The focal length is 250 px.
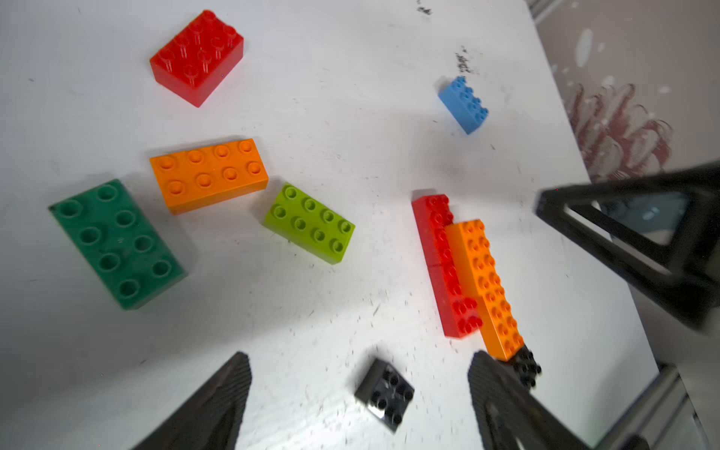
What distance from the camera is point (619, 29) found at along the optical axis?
1.548ft

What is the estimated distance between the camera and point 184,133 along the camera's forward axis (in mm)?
184

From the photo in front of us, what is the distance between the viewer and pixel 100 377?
0.447ft

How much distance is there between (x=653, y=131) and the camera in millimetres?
441

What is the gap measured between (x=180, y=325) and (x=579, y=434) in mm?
429

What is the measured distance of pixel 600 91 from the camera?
501 millimetres

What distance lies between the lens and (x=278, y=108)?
0.222m

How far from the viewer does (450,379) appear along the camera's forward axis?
9.20 inches

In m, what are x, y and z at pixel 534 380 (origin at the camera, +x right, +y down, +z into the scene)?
(0.173, 0.147, 0.247)

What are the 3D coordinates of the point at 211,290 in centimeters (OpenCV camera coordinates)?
(-9.8, 4.4, 16.8)

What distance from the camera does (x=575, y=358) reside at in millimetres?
324

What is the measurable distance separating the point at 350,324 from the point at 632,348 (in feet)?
1.590

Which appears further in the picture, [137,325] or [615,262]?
[137,325]

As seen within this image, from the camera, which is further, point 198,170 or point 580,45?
point 580,45

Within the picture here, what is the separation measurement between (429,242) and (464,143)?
0.514ft

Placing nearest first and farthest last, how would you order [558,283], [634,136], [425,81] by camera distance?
[425,81]
[558,283]
[634,136]

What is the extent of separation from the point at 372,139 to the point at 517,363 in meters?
0.255
